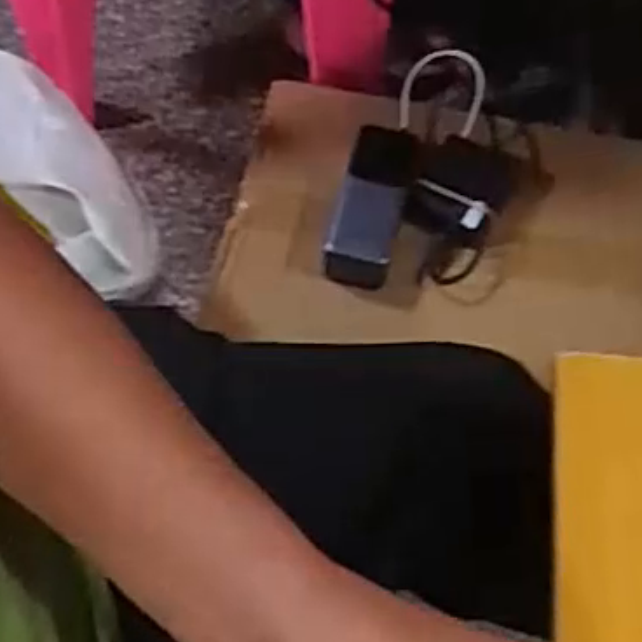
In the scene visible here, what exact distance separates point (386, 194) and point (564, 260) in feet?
0.52

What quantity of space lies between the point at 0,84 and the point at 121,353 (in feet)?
1.38

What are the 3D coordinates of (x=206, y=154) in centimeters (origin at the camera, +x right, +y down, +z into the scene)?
(-12.6, -18.8, 107.6)

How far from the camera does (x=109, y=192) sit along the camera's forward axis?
669 millimetres

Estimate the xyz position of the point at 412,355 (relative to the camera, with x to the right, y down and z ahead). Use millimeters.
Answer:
(53, 17, 556)

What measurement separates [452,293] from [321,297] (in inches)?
4.27

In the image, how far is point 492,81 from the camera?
3.467ft

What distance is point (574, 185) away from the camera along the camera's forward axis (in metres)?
0.83

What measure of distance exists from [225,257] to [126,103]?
368mm

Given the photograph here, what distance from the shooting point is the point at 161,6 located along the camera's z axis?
117.5cm

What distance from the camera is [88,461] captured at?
32.3 cm

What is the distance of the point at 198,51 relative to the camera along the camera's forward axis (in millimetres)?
1117

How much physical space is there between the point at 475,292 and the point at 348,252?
0.369 ft

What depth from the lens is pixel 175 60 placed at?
3.686ft

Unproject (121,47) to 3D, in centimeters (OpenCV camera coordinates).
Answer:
(-23.6, -32.6, 113.8)

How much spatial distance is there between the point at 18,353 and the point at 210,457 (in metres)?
0.07

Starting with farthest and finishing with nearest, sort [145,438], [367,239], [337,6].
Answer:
1. [337,6]
2. [367,239]
3. [145,438]

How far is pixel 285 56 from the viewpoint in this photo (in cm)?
107.4

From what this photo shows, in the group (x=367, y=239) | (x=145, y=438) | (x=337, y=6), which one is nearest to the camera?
(x=145, y=438)

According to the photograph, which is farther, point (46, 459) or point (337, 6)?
point (337, 6)

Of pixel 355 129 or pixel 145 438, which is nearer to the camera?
pixel 145 438

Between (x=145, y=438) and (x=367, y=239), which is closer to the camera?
(x=145, y=438)

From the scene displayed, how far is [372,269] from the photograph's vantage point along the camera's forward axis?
0.80 m
